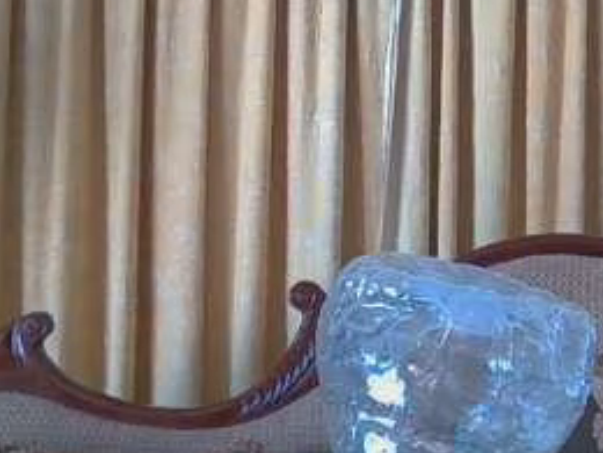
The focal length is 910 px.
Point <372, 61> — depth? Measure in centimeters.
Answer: Relative to the camera, point <372, 61> sits at a depth of 235.3 centimeters.
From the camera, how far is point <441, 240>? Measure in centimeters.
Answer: The depth of point <441, 240> is 231.5 centimeters.
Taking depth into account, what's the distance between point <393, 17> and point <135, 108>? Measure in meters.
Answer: Measured in 3D, the distance from point <393, 17> to point <135, 108> is 0.708 meters.
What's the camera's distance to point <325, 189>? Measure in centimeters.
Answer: Seen from the camera, point <325, 189> lies at a depth of 233.3 centimeters.
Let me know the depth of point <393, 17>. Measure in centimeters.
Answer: Seen from the camera, point <393, 17> lies at a depth of 234.7 centimeters.
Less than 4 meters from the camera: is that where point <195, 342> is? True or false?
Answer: True.
